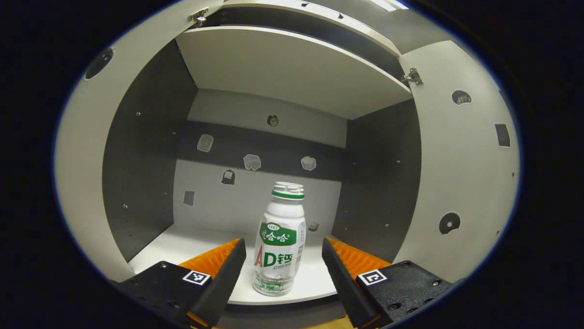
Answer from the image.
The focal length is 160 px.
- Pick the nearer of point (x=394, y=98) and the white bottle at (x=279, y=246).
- The white bottle at (x=279, y=246)
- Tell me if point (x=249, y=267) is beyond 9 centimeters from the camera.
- Yes
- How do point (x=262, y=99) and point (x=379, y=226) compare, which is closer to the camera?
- Point (x=379, y=226)
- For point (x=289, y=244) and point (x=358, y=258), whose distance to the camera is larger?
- Point (x=289, y=244)
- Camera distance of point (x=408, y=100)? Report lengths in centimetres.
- 25.9 centimeters
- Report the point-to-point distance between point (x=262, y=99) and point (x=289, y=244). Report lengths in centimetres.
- 39.9 centimeters
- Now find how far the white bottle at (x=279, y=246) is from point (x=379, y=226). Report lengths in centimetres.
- 27.1 centimeters
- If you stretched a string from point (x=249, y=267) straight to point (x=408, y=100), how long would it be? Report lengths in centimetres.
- 53.1 centimeters
